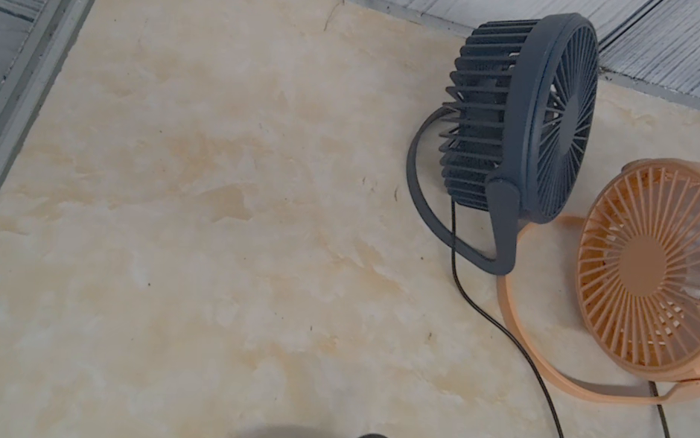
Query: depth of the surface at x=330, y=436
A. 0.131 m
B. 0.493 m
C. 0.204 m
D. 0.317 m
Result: D
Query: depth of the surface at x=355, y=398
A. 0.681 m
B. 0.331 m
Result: B
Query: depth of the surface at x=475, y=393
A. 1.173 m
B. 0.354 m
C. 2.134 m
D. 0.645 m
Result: B
